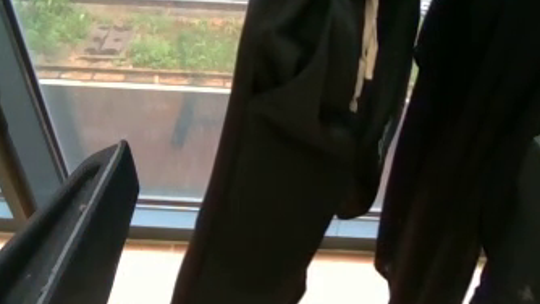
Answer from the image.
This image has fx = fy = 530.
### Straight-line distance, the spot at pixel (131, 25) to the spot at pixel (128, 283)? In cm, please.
72

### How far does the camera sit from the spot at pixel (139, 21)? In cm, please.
105

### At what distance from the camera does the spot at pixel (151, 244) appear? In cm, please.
153

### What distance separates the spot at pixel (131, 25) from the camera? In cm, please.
106

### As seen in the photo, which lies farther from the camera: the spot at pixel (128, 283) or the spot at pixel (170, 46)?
spot at pixel (128, 283)

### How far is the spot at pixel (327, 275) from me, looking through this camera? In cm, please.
144

